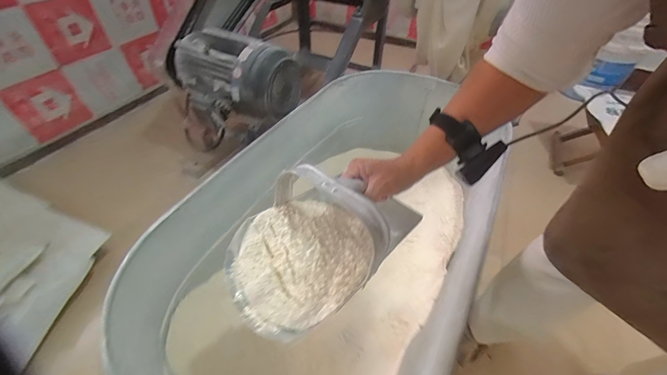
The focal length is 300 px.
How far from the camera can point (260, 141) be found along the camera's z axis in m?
0.78

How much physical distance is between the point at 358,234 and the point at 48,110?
1590 millimetres

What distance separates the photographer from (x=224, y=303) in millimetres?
746

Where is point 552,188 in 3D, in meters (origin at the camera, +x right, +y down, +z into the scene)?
(0.934, 0.003, 1.267)

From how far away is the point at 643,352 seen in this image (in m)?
0.65

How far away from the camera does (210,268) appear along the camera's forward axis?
74.2cm

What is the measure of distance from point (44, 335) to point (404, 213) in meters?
0.98

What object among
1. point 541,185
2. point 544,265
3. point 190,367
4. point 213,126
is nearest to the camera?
point 544,265

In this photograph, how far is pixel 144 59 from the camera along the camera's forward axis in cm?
153.5

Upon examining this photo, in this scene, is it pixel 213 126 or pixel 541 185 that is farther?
pixel 541 185

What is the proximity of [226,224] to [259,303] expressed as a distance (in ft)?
1.52

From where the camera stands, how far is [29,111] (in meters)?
1.24

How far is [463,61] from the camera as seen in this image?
1.04 m

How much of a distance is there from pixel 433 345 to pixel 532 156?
1285mm

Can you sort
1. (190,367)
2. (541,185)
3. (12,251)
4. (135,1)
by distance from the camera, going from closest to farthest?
(190,367) < (12,251) < (541,185) < (135,1)

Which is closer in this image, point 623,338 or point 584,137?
point 623,338

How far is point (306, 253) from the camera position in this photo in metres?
0.37

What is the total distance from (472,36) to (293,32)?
192.2cm

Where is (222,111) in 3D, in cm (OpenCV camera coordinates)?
(-39.3, -27.0, 104.8)

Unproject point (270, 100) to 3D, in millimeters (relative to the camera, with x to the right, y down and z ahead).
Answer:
(-207, -286, 971)

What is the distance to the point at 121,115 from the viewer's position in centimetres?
153.1

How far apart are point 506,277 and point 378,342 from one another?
354 mm

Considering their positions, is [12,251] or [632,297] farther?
[12,251]
